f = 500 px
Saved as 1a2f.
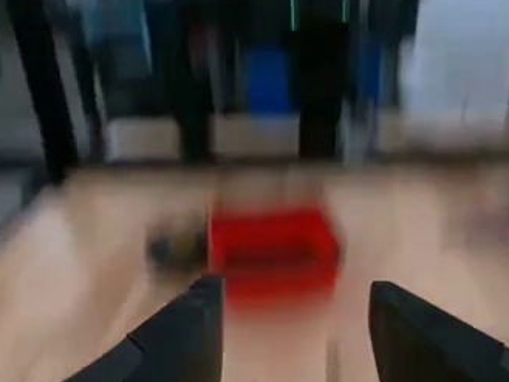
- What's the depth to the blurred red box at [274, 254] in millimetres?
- 495 mm.
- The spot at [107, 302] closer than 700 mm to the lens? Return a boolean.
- True
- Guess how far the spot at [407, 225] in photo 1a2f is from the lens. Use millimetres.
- 537 mm.
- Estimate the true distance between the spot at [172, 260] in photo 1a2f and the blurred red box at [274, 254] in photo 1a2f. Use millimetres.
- 100 mm.
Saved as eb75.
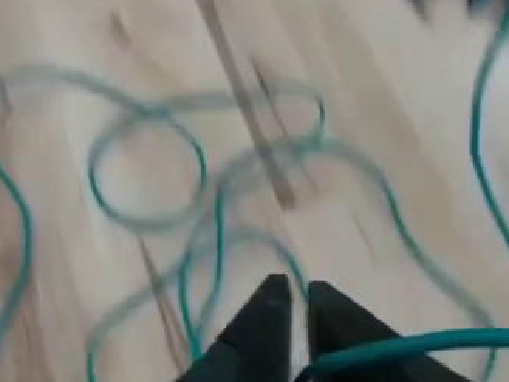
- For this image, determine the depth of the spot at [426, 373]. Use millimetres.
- 65 mm.
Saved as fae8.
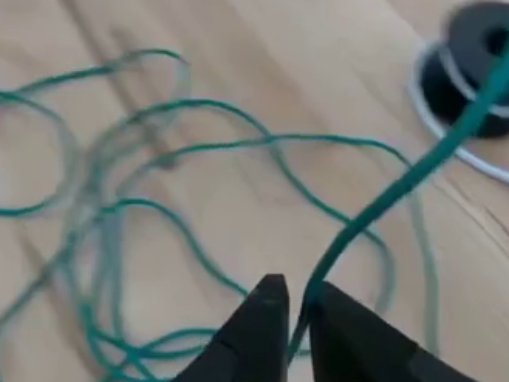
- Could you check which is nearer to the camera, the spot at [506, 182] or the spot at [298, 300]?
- The spot at [298, 300].
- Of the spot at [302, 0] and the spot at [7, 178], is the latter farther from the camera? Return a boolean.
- False
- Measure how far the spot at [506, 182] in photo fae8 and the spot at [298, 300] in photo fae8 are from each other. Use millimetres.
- 130 mm.
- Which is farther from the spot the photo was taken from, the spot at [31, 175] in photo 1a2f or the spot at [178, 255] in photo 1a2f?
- The spot at [31, 175] in photo 1a2f.
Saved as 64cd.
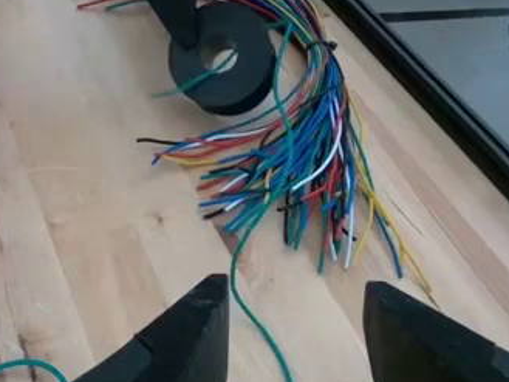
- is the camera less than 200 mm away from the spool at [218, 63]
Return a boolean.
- False
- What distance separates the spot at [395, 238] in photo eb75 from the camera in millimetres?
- 248 mm.
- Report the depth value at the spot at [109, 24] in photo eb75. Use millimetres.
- 296 mm.
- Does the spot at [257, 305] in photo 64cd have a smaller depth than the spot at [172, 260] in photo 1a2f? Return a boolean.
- True
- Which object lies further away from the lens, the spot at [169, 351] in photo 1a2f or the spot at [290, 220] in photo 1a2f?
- The spot at [290, 220] in photo 1a2f.
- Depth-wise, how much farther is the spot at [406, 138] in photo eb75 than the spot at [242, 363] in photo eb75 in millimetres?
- 210 mm.
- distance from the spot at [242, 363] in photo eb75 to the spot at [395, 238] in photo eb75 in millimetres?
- 196 mm.
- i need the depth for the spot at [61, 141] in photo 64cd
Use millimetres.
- 304 mm.
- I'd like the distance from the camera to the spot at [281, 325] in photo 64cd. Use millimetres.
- 260 mm.
